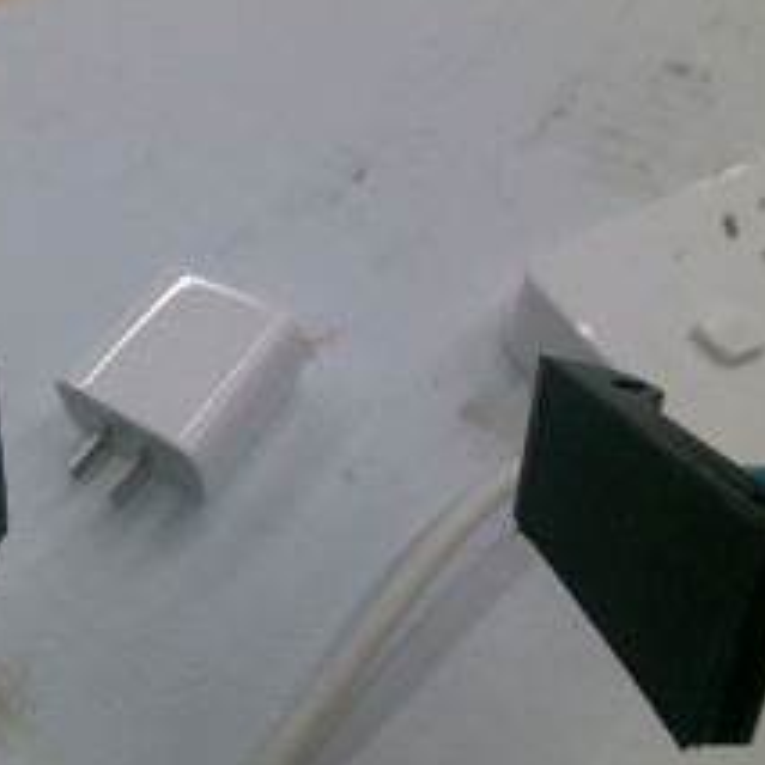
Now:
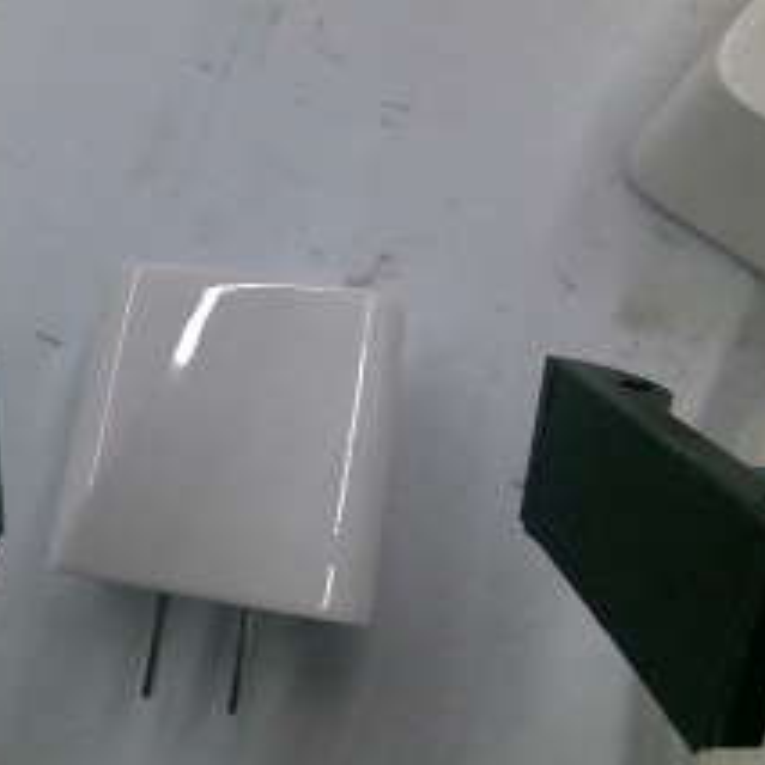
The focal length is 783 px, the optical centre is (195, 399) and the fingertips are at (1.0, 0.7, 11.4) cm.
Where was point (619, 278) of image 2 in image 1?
[470, 389]
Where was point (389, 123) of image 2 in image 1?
[373, 268]
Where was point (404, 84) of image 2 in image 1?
[393, 251]
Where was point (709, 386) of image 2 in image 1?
[491, 466]
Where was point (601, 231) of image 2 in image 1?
[473, 361]
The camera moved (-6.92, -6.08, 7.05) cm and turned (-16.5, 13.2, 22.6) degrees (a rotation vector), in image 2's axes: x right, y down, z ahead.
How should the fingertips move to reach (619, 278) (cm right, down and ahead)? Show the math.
Same point in image 1: (470, 389)
Lens distortion: small
Corrected for the turn = (470, 389) rotated by (16.5, -13.2, -22.6) degrees = (224, 94)
Shift in x = 224 - 619 = -395 px
Pixels from centre = 224 - 195 = 29 px
Depth = (focal length * move right - pixels from centre * move ahead) / shift = (783 * (-6.92) - 29 * 7.05) / (-395) = (-5418.36 - 204.45) / (-395) = -5622.81 / (-395) = 14.2 cm
Right of the camera = (x - centre x) * depth / focal length = (619 - 195) * 14.2 / 783 = 7.7 cm
Down from the camera = (y - centre y) * depth / focal length = (278 - 399) * 14.2 / 783 = -2.2 cm
Offset = (right, down, depth) - fingertips = (7.7, -2.2, 14.2) - (1.0, 0.7, 11.4) = (6.7, -2.9, 2.8) cm
If I closed now, would that point be between the fingertips? no
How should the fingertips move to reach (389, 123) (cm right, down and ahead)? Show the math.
Same point in image 1: (373, 268)
Lens distortion: small
Corrected for the turn = (373, 268) rotated by (16.5, -13.2, -22.6) degrees = (86, -2)
Shift in x = 86 - 389 = -303 px
Pixels from centre = 86 - 195 = -109 px
Depth = (focal length * move right - pixels from centre * move ahead) / shift = (783 * (-6.92) - (-109) * 7.05) / (-303) = (-5418.36 - (-768.45)) / (-303) = -4649.91 / (-303) = 15.3 cm
Right of the camera = (x - centre x) * depth / focal length = (389 - 195) * 15.3 / 783 = 3.8 cm
Down from the camera = (y - centre y) * depth / focal length = (123 - 399) * 15.3 / 783 = -5.4 cm
Offset = (right, down, depth) - fingertips = (3.8, -5.4, 15.3) - (1.0, 0.7, 11.4) = (2.8, -6.1, 3.9) cm
If I closed now, would that point be between the fingertips? no
